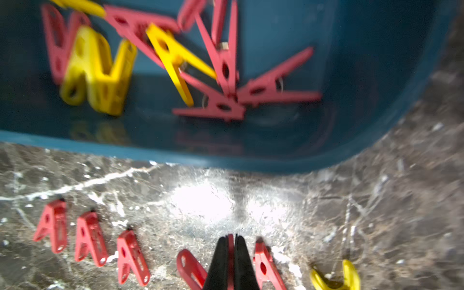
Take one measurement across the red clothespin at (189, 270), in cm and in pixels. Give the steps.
True size ≈ 1.2 cm
Edge pixels: (182, 277), (199, 263)
Apparent size = √((199 - 182)² + (277 - 263)²) = 22 px
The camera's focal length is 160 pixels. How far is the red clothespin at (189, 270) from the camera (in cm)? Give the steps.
Distance from the camera = focal length × true size / apparent size = 160 × 1.2 / 22 = 8.7 cm
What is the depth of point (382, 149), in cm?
12.0
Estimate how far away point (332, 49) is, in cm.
10.7
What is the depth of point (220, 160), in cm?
7.0
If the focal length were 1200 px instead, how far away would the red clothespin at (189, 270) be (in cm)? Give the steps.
Distance from the camera = focal length × true size / apparent size = 1200 × 1.2 / 22 = 65.5 cm
